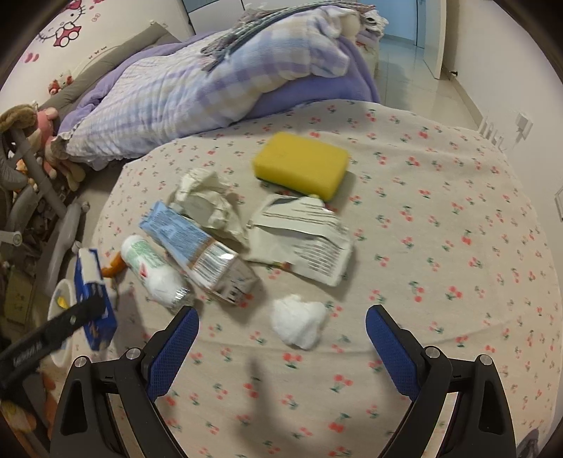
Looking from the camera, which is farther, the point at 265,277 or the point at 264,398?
the point at 265,277

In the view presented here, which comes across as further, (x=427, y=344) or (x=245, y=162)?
(x=245, y=162)

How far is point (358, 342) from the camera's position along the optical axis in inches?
5.95

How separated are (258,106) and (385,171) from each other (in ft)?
0.69

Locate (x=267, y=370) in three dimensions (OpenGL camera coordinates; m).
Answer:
(-0.012, -0.096, -0.153)

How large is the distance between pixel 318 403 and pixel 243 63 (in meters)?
0.36

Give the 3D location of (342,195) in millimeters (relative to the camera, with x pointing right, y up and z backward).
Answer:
(61, 54, -213)

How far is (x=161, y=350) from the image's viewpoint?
0.07 metres

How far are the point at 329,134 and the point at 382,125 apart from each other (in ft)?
0.24

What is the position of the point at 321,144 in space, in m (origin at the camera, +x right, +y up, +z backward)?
(0.040, 0.107, -0.205)

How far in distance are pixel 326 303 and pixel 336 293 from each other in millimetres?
12

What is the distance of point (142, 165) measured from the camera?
1.064 feet

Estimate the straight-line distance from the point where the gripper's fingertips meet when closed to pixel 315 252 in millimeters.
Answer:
57

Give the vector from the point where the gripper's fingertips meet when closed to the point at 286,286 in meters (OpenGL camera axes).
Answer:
(0.002, 0.005, -0.052)

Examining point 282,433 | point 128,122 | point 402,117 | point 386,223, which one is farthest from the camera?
point 128,122

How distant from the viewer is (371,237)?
189mm

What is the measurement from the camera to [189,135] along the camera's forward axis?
330mm

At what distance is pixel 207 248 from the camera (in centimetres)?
15.1

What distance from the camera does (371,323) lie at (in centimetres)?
10.4

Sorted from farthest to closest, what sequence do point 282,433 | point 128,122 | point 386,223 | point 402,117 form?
point 128,122, point 402,117, point 386,223, point 282,433

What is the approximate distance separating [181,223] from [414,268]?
207mm

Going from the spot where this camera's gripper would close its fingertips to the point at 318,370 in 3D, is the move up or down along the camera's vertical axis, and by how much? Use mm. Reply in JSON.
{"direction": "down", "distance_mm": 57}

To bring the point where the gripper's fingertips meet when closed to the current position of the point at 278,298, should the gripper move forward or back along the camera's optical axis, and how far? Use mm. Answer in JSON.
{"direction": "forward", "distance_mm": 48}

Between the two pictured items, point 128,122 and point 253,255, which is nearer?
point 253,255

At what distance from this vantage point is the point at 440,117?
75.9cm

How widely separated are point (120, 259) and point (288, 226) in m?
0.21

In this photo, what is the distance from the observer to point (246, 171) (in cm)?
25.0
